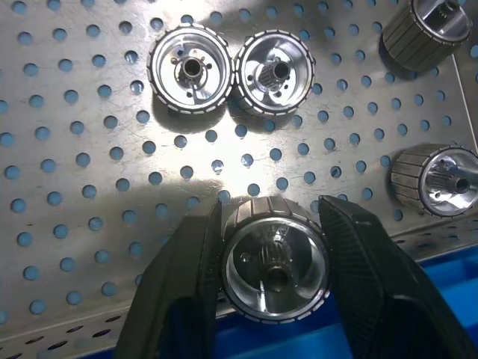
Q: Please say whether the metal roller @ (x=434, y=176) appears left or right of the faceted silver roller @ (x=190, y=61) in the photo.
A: right
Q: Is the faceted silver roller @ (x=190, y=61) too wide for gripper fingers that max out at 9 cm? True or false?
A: False.
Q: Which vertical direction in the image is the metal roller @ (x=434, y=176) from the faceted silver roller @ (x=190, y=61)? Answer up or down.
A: down
